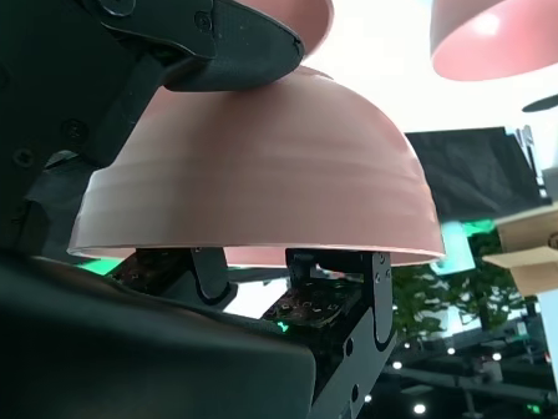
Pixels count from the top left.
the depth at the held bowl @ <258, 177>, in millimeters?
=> I'd estimate 110 millimeters.
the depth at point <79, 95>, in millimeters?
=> I'd estimate 75 millimeters.
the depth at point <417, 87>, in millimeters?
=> I'd estimate 467 millimeters.
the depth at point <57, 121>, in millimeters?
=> I'd estimate 73 millimeters.
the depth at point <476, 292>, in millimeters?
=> I'd estimate 3616 millimeters.
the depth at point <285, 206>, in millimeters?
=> I'd estimate 109 millimeters.
